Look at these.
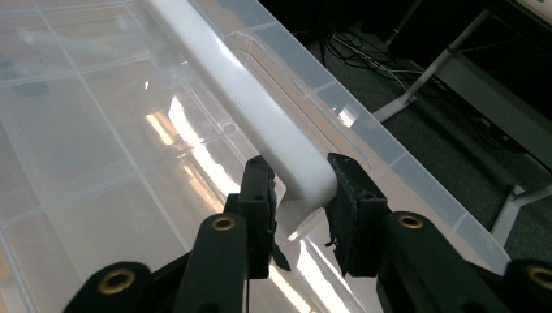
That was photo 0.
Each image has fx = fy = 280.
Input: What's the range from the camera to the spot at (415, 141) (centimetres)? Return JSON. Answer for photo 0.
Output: {"answer_cm": 150}
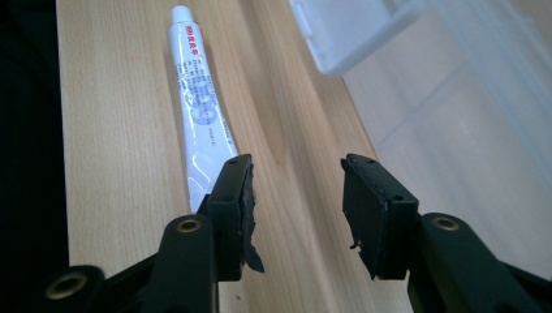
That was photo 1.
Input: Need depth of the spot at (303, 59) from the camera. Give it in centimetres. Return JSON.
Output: {"answer_cm": 20}
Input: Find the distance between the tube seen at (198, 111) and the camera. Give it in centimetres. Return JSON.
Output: {"answer_cm": 16}
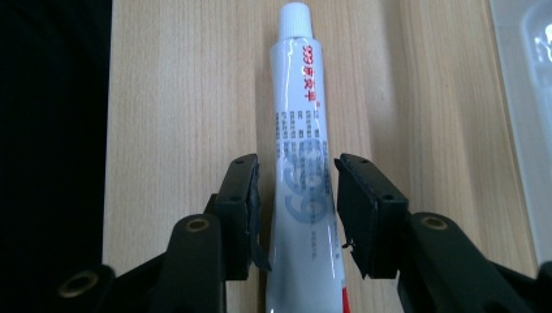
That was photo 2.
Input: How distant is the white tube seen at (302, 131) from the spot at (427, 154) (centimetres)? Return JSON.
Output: {"answer_cm": 6}
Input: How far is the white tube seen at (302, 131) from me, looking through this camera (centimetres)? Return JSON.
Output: {"answer_cm": 11}
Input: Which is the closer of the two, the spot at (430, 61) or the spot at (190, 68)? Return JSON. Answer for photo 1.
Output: {"answer": "spot at (190, 68)"}
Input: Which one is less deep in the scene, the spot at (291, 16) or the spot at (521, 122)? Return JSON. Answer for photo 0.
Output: {"answer": "spot at (521, 122)"}
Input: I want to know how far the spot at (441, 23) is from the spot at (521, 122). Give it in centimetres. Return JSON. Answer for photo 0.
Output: {"answer_cm": 72}
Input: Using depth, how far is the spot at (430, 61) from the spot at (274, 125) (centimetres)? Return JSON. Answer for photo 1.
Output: {"answer_cm": 13}
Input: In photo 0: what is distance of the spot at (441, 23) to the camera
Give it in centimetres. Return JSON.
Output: {"answer_cm": 162}
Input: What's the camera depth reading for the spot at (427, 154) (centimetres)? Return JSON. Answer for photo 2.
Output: {"answer_cm": 13}
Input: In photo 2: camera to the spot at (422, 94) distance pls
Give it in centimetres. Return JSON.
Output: {"answer_cm": 13}
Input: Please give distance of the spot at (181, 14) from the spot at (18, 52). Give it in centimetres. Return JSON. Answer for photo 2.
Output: {"answer_cm": 8}
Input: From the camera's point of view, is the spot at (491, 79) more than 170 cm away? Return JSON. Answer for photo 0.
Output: {"answer": false}
